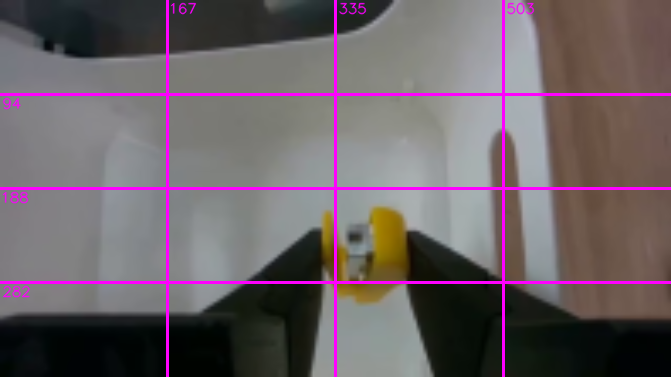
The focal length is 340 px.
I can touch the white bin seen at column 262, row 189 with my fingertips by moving 5 centimeters to the left, 0 centimeters up and 6 centimeters forward.
